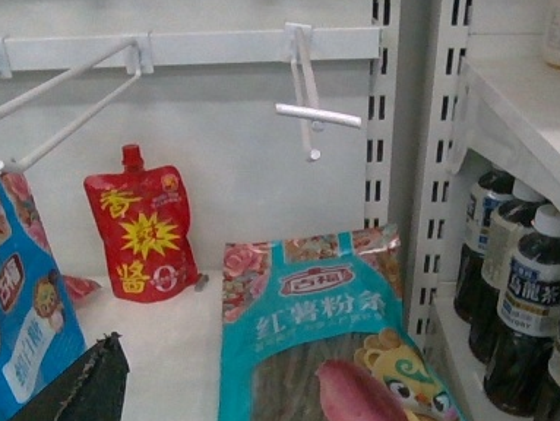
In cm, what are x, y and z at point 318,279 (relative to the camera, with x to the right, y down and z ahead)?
(3.9, 7.1, 59.9)

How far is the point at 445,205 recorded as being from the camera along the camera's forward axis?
26.27 inches

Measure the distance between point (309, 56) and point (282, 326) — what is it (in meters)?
0.26

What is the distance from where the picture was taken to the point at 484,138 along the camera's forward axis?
511 mm

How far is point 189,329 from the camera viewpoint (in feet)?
1.99

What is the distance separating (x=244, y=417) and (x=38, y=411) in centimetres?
41.1

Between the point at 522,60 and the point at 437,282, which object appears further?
the point at 437,282

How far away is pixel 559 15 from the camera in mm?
521

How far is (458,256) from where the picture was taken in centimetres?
69.7

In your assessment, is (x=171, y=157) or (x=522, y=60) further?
(x=171, y=157)

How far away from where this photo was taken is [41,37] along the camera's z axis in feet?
1.85

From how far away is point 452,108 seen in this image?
0.61 meters

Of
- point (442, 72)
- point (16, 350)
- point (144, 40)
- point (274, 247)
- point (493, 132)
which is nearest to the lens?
point (16, 350)

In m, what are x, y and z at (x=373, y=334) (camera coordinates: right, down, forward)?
(0.082, 0.108, 0.506)

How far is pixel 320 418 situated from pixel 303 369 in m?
0.06

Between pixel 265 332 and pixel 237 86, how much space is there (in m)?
0.25

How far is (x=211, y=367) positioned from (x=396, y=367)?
0.583 ft

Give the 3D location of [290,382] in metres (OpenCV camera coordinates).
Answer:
(0.009, 0.142, 0.479)

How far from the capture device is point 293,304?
567 mm

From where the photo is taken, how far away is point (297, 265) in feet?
2.10

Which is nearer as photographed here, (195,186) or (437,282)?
(195,186)

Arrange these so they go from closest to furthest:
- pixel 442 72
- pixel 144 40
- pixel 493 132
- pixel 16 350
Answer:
pixel 16 350
pixel 493 132
pixel 144 40
pixel 442 72

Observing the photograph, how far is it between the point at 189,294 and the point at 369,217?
0.22m
